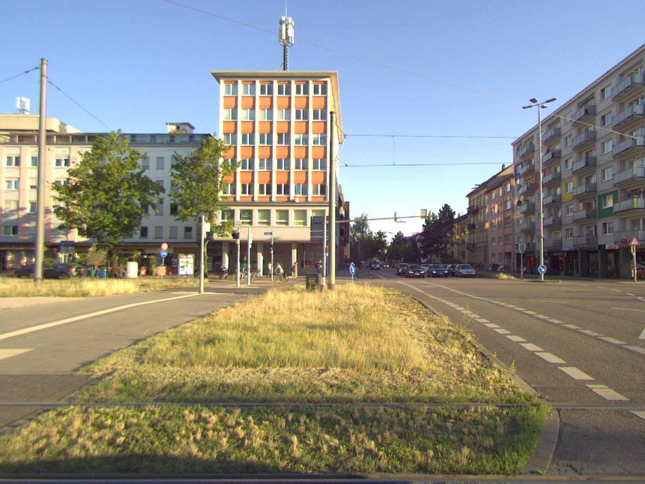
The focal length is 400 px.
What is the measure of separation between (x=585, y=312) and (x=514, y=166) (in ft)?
201

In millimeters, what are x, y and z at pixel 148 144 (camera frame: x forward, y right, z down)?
(54207, -22831, -12307)

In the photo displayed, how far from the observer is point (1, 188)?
55.4 meters

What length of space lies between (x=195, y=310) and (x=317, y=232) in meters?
28.3

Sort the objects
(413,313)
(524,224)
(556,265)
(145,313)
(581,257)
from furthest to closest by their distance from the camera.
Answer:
(524,224), (556,265), (581,257), (145,313), (413,313)

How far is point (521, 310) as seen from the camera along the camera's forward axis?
10071 mm

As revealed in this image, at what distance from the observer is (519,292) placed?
16176mm

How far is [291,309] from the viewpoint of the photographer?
9.83 meters

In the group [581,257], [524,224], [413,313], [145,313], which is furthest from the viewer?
[524,224]

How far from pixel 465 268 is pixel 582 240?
1365cm

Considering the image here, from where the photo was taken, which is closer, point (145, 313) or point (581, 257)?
point (145, 313)

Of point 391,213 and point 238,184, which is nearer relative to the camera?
point 391,213

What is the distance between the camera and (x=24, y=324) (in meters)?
8.65

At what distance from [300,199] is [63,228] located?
33.2 meters

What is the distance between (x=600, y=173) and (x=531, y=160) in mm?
16636

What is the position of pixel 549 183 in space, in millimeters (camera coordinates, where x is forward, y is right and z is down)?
(52704, 31201, -7777)

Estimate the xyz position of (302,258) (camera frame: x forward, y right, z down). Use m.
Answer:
(52.17, -2.60, 2.10)

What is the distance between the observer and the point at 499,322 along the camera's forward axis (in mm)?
8288

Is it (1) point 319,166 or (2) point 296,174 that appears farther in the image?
(1) point 319,166

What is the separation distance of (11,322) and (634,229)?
43.0 m

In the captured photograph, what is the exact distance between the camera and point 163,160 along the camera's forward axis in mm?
53931

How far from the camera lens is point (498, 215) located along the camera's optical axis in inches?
2792

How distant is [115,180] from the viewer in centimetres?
4124
